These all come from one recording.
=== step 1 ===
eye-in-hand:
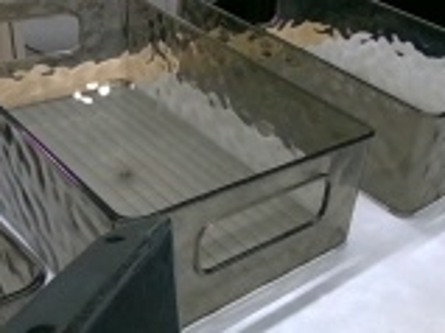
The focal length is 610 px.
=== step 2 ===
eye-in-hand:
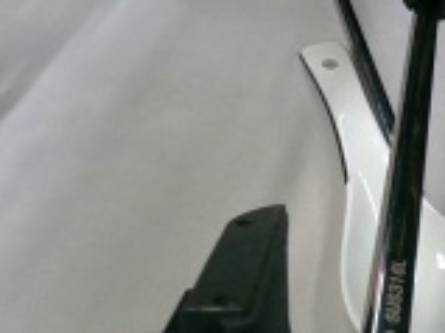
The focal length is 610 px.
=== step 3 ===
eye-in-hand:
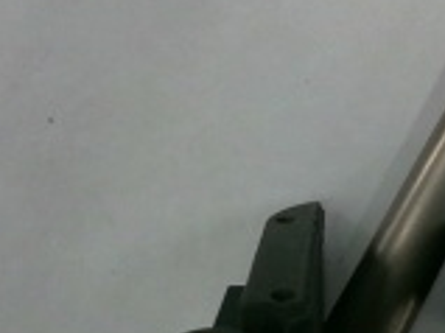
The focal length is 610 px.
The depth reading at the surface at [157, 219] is 11.2 cm.
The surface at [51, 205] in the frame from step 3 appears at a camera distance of 11.6 cm.
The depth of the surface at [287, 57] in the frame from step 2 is 23.4 cm.
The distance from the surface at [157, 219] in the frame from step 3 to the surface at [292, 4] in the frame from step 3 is 4.4 cm.
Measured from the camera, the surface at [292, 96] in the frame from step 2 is 22.3 cm away.
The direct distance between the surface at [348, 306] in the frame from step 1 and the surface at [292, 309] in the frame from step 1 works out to 3.0 cm.
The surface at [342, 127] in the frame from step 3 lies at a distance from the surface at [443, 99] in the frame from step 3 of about 1.8 cm.
